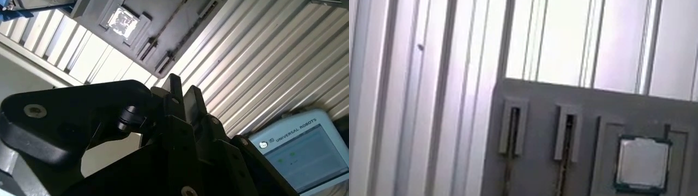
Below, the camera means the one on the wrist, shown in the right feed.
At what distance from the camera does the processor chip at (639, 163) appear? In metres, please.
Somewhere near 0.356 metres.
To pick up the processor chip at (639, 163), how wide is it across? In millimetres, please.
Probably around 33 millimetres.
